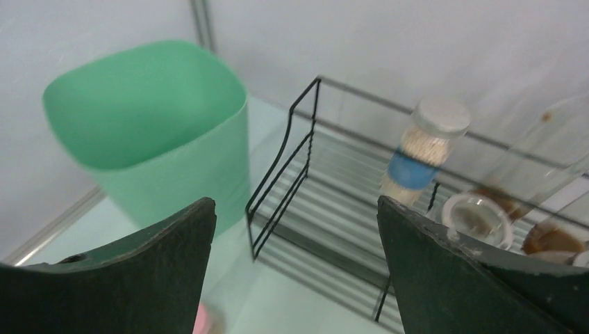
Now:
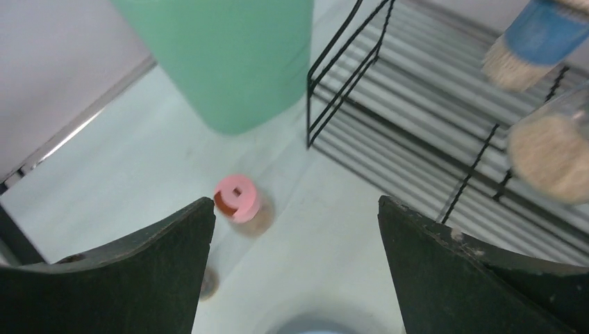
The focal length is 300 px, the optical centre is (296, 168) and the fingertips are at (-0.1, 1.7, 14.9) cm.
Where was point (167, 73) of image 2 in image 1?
[117, 203]
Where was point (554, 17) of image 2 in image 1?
[409, 164]
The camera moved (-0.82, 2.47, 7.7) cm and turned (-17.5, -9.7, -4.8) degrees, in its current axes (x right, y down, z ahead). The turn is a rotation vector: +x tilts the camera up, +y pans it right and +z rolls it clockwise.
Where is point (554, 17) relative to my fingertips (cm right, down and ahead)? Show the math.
Match in image 1: (409, 164)
Lens distortion: small
Without the rotation = (409, 164) rotated by (17.5, 9.7, 4.8) degrees = (484, 78)
Disparity in x = 484 - 554 = -70 px
Pixels from centre = 484 - 296 = 188 px
Depth = (focal length · move right - pixels from centre · move ahead) / disparity = (300 · (-0.82) - 188 · 7.7) / (-70) = (-246 - 1447.6) / (-70) = -1693.6 / (-70) = 24.2 cm
Right of the camera ≈ 21.0 cm
Down from the camera ≈ -12.3 cm
Offset = (right, down, depth) - fingertips = (21.0, -12.3, 24.2) - (-0.1, 1.7, 14.9) = (21.1, -14.0, 9.3) cm
Is that point where the fingertips would close? no
